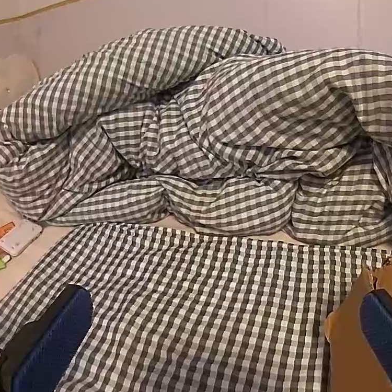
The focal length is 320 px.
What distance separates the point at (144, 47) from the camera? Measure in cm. roughly 57.1 cm
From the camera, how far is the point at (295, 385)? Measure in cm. roughly 33.5 cm
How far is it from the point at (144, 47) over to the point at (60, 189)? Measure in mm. roughly 345 mm
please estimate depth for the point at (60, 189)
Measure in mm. roughly 662 mm
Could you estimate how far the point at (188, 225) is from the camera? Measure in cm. roughly 66.6 cm
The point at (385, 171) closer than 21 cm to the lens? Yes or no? no
